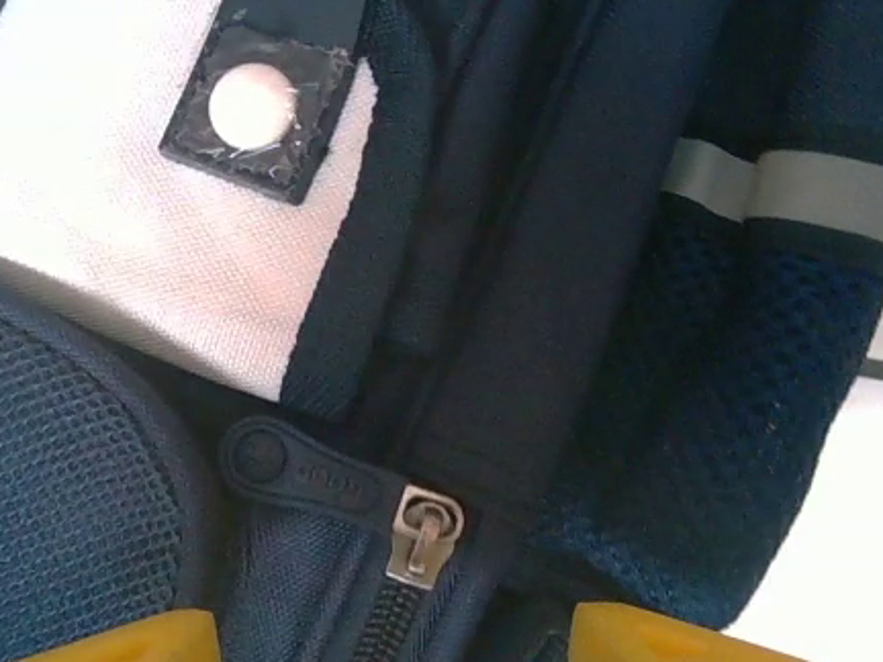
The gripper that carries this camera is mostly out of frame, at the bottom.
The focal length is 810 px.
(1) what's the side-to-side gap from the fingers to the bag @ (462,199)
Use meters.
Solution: 0.011 m right
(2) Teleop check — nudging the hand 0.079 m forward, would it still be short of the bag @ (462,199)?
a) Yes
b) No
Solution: b) No
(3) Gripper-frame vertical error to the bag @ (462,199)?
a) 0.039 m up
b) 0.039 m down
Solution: a) 0.039 m up
